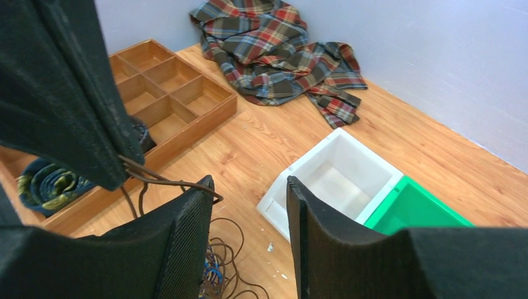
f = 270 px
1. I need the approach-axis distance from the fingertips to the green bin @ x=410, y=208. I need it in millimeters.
109 millimeters
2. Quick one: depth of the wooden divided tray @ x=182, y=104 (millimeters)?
473 millimeters
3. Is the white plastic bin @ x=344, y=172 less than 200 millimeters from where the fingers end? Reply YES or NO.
NO
